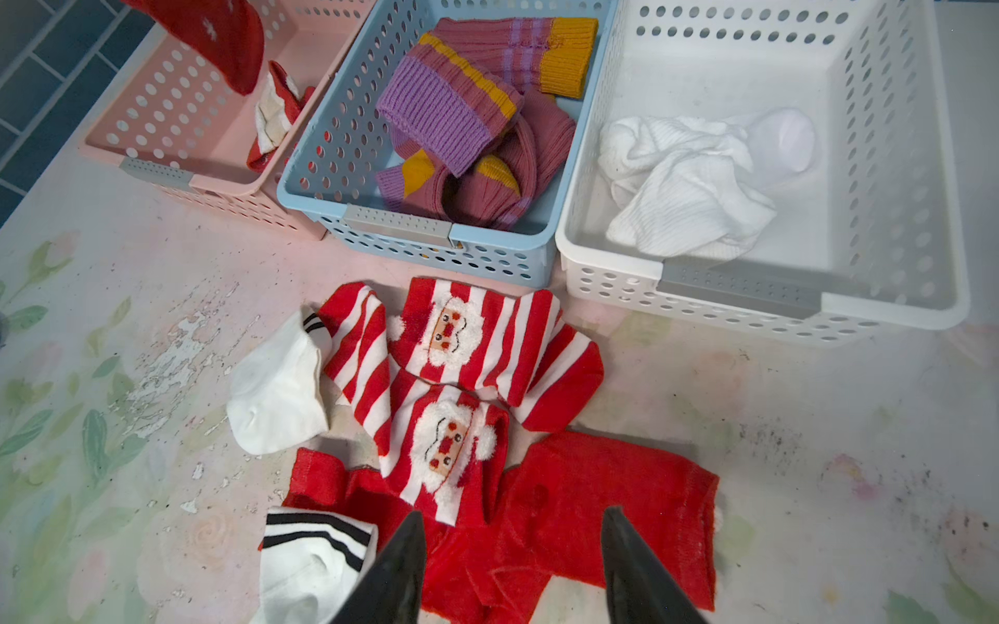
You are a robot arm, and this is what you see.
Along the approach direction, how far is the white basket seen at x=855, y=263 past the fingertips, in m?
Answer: 0.184
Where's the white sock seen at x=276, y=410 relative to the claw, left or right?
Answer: left
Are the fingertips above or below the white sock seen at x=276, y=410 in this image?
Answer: below
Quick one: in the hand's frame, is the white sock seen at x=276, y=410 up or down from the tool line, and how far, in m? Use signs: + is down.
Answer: 0.090
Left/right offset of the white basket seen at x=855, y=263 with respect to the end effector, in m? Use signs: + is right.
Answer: 0.251
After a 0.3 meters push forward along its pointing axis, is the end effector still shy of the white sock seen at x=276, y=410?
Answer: no
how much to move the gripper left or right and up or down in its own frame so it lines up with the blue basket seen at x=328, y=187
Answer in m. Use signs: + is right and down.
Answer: -0.154, -0.051
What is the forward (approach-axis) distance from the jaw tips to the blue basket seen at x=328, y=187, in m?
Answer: 0.254
